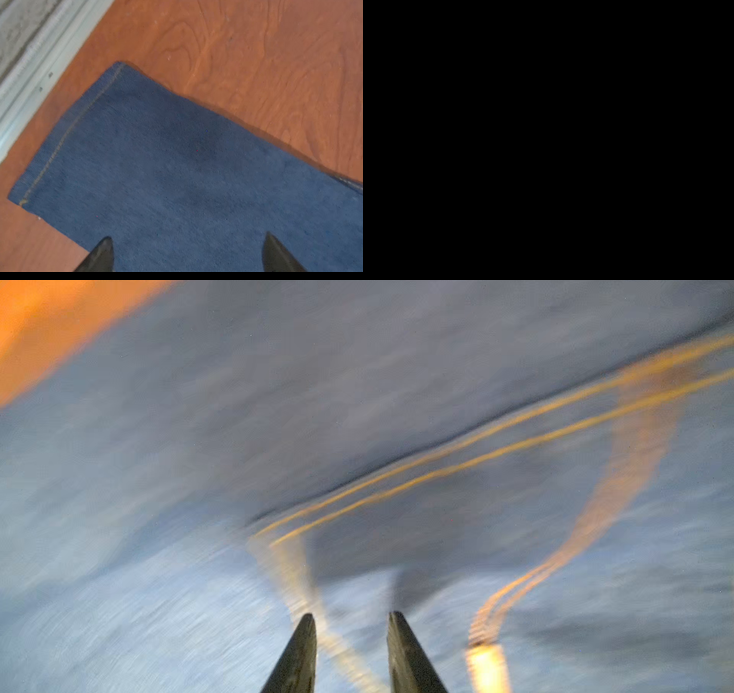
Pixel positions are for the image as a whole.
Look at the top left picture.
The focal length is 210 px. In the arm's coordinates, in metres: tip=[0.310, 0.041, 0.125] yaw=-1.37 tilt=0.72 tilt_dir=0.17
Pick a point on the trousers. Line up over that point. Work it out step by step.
Trousers: pixel (218, 190)
Where the gripper would land: (184, 212)
Offset right in the picture ≈ 0.035 m
Offset up in the picture ≈ 0.019 m
Picture right, in the arm's axes = (cos(yaw), sin(yaw)) = (cos(-1.37), sin(-1.37)) = (0.199, -0.980)
Picture up, in the arm's axes = (-sin(yaw), cos(yaw)) = (0.980, 0.199)
Move = offset right × picture right + offset up × picture up = 0.035 × (0.199, -0.980) + 0.019 × (0.980, 0.199) = (0.026, -0.031) m
Target = tip + move = (0.310, 0.041) + (0.026, -0.031) = (0.336, 0.010) m
Distance to move = √(0.026² + (-0.031)²) = 0.040 m
Already lined up (within 0.02 m)? 0.040 ≥ 0.02, so no
